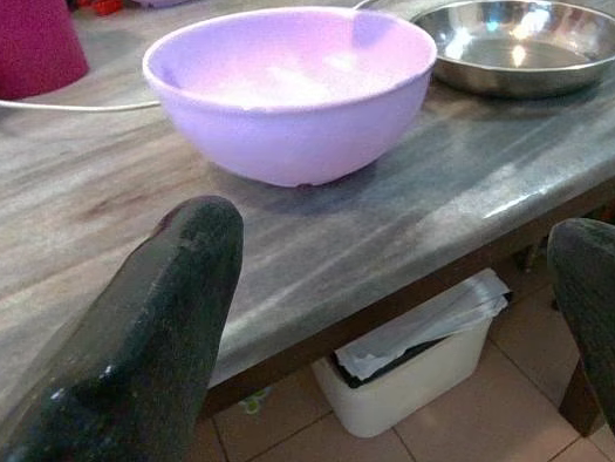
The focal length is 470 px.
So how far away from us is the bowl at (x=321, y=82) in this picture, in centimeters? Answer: About 30.3 cm.
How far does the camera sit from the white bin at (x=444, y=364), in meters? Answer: About 0.810 m.
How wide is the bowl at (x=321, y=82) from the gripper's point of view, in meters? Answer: About 0.120 m.
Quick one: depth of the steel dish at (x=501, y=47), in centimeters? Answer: About 37.2 cm.
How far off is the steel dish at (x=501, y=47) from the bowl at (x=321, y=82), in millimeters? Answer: About 159 mm.
